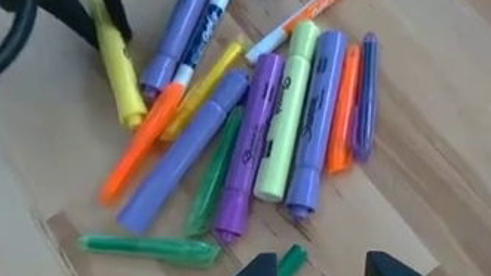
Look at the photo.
Q1. If the items were numbered upward starting from the bottom of the picture, which of the green marker at pixel (282,129) or the green-capped marker at pixel (200,218) gets the smaller number?
A1. the green-capped marker

Q2. If the picture were rotated 90 degrees to the left, would the green marker at pixel (282,129) sit below or above the yellow marker at pixel (200,91)?
A2. above

Q3. Taking rightward in the camera view as positive, is the sideways position of the yellow marker at pixel (200,91) minus that of the gripper negative or positive?
A3. negative

Q4. Turn the image a quarter turn anticlockwise: which of the green-capped marker at pixel (200,218) or the green marker at pixel (282,129) is then nearer the right-hand edge?
A4. the green-capped marker

Q5. If you number the objects in this photo along a horizontal line so that the green-capped marker at pixel (200,218) gets a larger number than the green marker at pixel (282,129), do you start counting from the left or right?
A5. right

